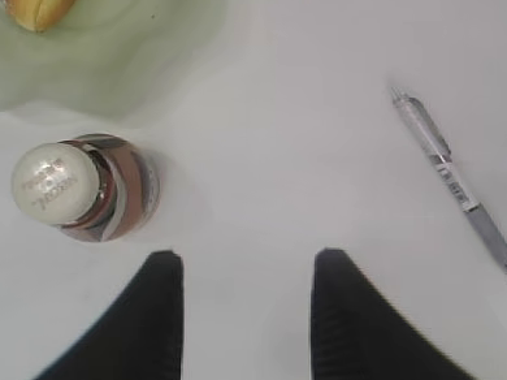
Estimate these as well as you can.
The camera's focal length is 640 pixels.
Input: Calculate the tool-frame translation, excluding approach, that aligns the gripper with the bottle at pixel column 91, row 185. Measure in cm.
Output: 6.0 cm to the left / 4.0 cm down
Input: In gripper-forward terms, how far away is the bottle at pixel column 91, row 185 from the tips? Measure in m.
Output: 0.128 m
